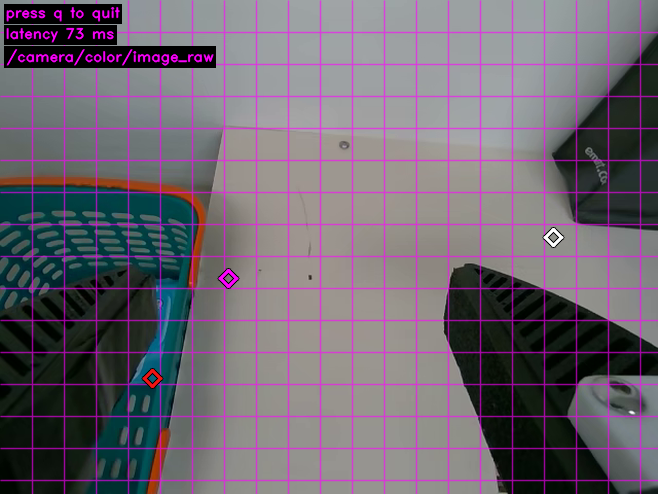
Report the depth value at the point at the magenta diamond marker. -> Somewhere near 0.451m.
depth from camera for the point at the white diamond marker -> 0.521m from the camera.
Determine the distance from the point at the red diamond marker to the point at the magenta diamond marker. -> It comes to 0.185m.
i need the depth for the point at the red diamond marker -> Maybe 0.509m.
